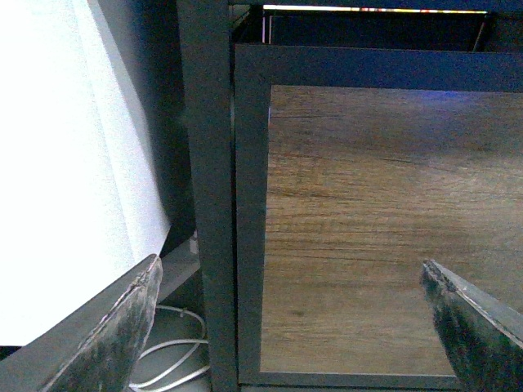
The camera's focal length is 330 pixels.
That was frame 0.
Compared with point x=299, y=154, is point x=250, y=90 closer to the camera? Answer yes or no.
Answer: yes
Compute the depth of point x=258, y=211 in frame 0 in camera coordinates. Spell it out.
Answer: thirteen inches
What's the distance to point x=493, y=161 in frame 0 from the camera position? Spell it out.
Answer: twelve inches
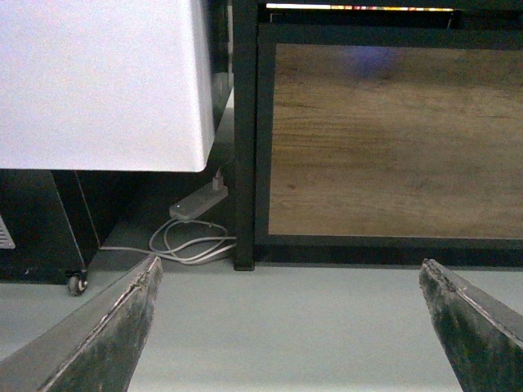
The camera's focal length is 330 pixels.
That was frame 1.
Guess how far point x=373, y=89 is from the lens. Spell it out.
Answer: twenty-three inches
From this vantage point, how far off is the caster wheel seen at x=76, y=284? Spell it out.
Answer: thirty inches
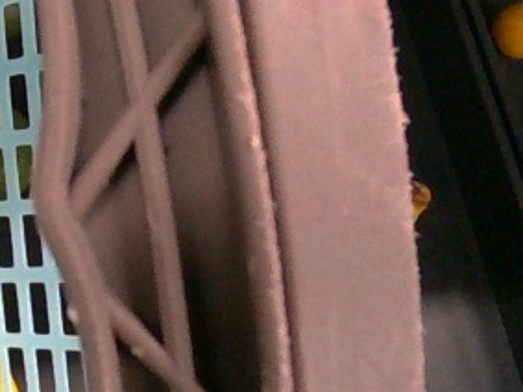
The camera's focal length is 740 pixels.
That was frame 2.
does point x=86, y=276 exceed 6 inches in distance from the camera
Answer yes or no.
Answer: no
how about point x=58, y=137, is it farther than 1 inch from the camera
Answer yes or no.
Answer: yes
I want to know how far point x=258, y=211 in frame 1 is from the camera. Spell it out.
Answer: twenty-nine inches
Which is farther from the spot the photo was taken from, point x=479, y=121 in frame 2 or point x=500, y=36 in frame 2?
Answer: point x=500, y=36 in frame 2
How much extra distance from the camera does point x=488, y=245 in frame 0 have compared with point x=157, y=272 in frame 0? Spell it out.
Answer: ten inches
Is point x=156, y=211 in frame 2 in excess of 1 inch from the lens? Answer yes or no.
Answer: yes
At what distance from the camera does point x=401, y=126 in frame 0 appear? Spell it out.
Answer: eleven inches
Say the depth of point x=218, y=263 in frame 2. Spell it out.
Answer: three inches
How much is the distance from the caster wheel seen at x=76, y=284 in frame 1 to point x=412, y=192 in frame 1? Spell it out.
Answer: thirty-one inches
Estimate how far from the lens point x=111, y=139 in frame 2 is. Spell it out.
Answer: three inches
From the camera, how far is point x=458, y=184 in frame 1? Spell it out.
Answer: twenty-seven inches
